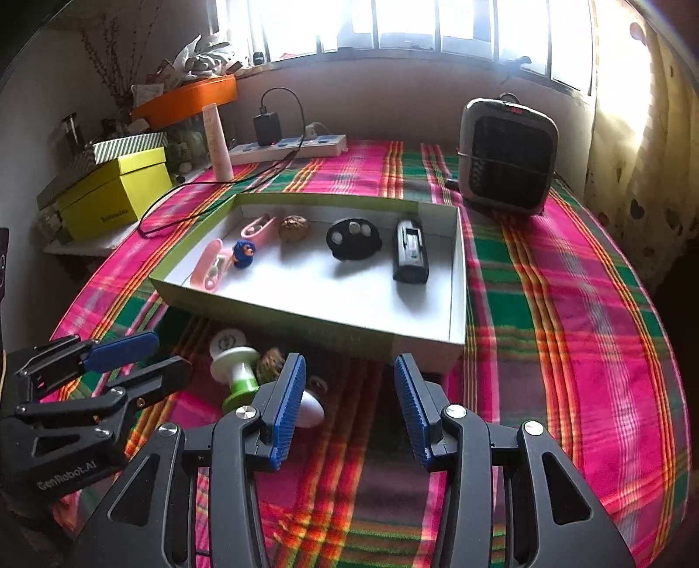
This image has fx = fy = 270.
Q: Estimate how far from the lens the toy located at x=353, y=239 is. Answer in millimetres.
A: Roughly 220 mm from the viewpoint.
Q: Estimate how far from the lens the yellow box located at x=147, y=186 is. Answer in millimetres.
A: Roughly 378 mm from the viewpoint.
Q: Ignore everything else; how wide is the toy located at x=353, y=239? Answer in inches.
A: Best guess: 1.8 in.
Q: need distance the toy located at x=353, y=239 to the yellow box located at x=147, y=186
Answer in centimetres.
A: I'd say 44.7 cm.
